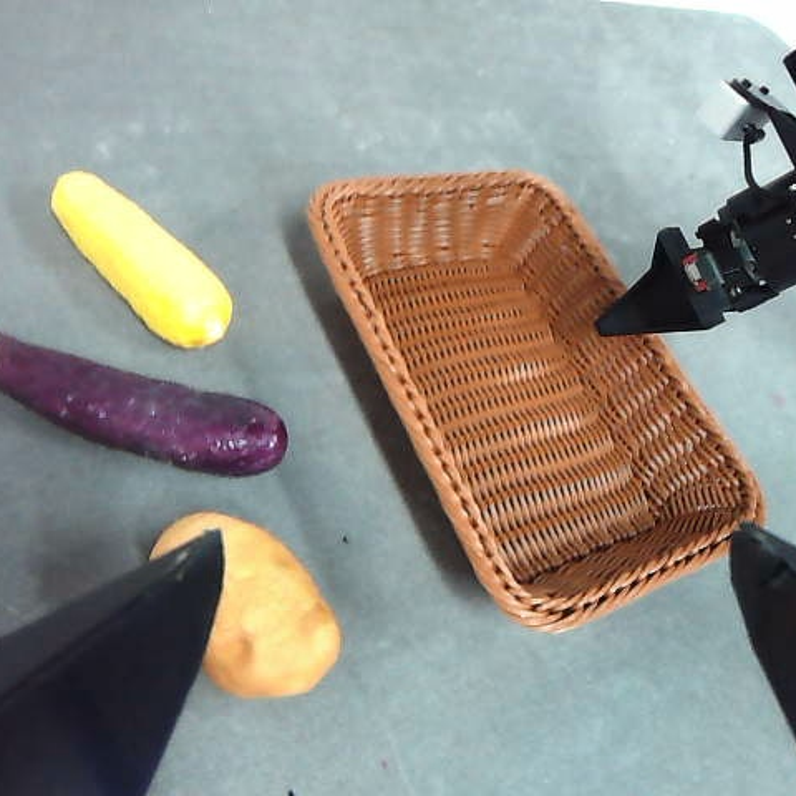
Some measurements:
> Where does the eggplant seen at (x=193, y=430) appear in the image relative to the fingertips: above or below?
above
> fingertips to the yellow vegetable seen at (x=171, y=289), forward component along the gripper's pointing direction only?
28.9 centimetres
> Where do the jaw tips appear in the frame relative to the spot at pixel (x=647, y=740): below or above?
above
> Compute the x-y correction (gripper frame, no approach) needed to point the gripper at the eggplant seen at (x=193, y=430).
14.2 centimetres to the left / 7.3 centimetres down
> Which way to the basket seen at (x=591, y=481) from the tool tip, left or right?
right
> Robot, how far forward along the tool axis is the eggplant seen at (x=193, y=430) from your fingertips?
22.9 centimetres
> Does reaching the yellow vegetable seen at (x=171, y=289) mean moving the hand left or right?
left
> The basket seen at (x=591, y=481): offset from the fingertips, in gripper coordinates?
7.1 centimetres to the right / 14.6 centimetres down / 31.7 centimetres forward
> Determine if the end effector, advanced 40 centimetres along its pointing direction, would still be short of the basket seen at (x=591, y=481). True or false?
false
